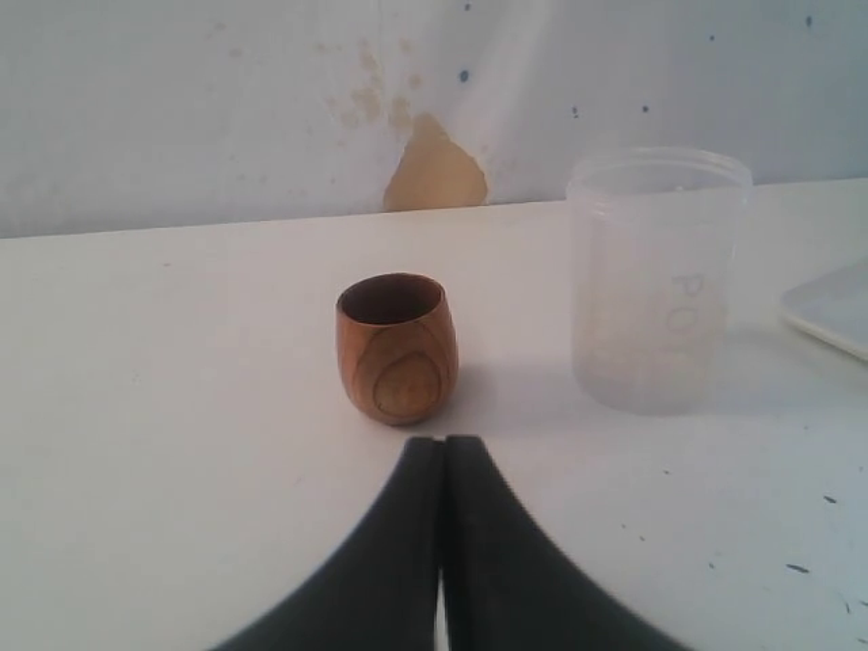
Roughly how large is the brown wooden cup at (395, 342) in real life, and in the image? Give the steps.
Actual span ≈ 9.3 cm
Edges: (386, 274), (407, 424)
Span in the image = √((407 − 386)² + (424 − 274)²) = 151 px
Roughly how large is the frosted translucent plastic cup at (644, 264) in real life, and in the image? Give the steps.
Actual span ≈ 16.3 cm
Edges: (616, 407), (668, 148)
Span in the image = √((668 − 616)² + (407 − 148)²) = 264 px
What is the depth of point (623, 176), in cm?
40.1
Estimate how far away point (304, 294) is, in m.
0.567
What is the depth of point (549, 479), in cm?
36.3
